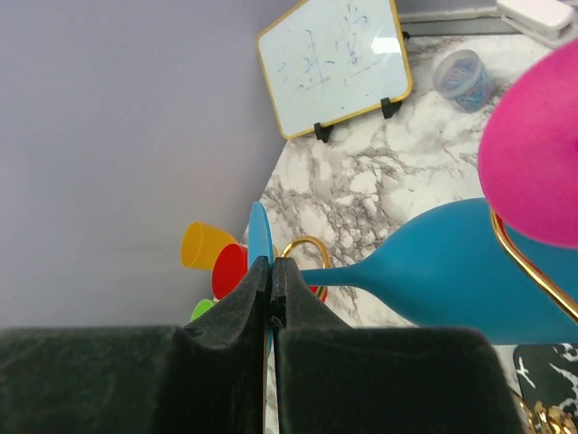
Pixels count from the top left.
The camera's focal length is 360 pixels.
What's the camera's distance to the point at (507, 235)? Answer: The camera is 5.9 in from the point at (507, 235).
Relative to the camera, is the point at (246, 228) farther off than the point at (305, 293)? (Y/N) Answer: Y.
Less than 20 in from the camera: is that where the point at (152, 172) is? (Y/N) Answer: N.
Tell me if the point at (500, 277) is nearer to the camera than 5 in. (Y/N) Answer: N.
